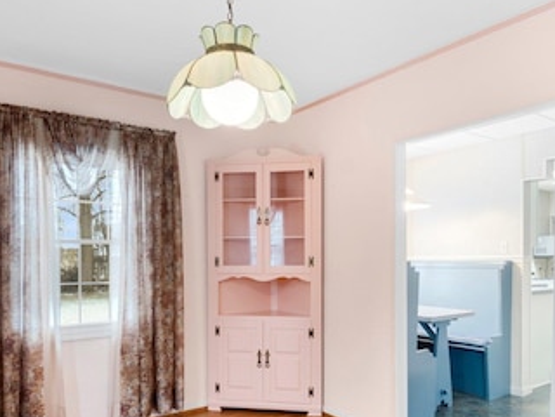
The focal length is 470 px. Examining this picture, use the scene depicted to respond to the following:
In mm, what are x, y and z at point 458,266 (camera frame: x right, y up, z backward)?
(1966, -646, -4922)

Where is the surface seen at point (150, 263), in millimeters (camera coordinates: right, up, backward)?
(-1024, -464, -3817)

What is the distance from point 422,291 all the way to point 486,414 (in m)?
1.78

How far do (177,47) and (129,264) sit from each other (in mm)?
1671

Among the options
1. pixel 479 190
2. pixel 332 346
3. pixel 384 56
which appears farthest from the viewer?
pixel 479 190

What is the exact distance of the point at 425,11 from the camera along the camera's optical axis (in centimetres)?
270

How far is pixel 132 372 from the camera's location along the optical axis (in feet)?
12.0

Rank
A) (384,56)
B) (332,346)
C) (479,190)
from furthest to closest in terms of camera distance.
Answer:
1. (479,190)
2. (332,346)
3. (384,56)

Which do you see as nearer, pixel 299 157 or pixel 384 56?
pixel 384 56

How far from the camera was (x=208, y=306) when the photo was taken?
4.17 meters

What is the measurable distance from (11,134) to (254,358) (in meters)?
2.53

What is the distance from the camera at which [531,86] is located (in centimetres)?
260

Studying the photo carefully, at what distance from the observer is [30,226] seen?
3390 mm

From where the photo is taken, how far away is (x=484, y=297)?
15.0ft

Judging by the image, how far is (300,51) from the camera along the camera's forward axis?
3231mm

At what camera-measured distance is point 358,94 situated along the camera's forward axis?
12.4ft

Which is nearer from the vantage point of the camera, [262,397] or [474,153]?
[262,397]

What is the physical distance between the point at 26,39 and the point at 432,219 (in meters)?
4.35

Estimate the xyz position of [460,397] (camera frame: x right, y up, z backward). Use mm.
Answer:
(1797, -1851, -4310)

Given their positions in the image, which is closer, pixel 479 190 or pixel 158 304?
pixel 158 304

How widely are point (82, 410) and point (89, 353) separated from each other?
0.44 meters

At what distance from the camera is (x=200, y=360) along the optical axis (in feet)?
13.5

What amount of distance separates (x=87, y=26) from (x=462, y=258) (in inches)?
166
